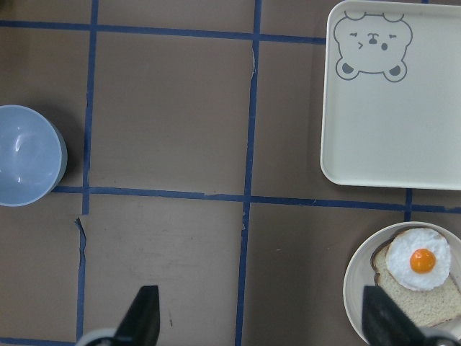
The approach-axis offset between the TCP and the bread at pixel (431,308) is 30.2 centimetres.
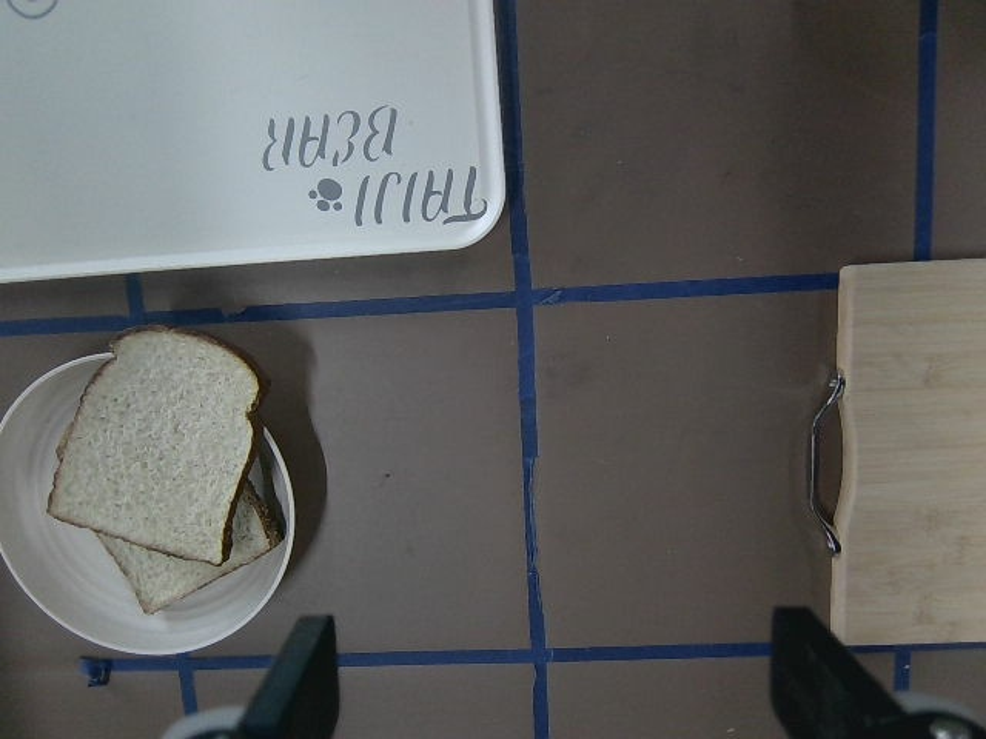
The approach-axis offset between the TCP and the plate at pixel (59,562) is 30.8 centimetres.
